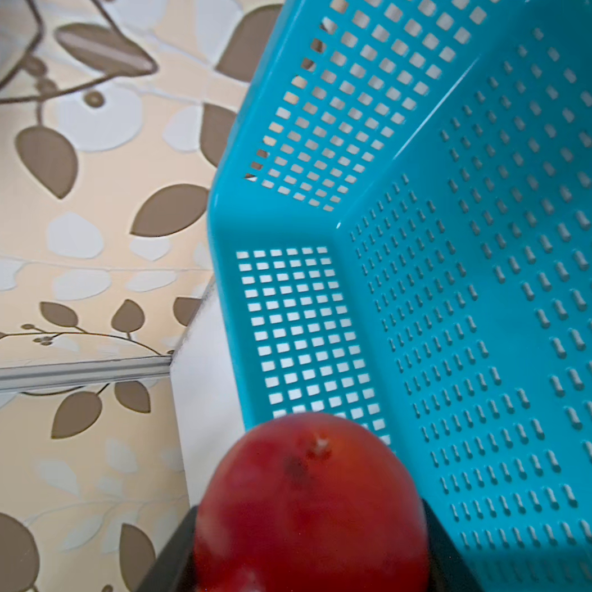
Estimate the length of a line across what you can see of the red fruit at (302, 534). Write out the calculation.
Physical span: about 4.5 cm
Opposite edges: (195, 534), (426, 534)
Span in pixels = 426 - 195 = 231 px
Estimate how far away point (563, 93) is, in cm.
18.4
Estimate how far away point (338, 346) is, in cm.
28.6
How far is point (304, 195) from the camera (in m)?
0.292
